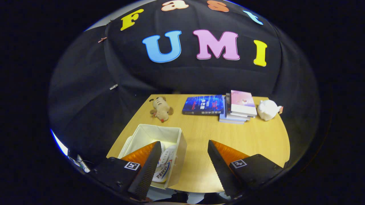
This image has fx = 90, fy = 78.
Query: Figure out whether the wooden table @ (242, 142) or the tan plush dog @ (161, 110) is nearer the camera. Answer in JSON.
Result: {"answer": "wooden table"}
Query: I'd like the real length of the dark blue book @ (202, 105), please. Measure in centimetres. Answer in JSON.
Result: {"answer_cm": 28.0}
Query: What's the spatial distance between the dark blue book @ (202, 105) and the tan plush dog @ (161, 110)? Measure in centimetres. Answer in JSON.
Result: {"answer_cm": 28.9}
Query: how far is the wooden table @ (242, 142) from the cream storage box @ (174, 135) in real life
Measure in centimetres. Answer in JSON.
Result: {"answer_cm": 36.3}
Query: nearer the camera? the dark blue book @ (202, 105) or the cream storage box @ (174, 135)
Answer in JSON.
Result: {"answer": "cream storage box"}
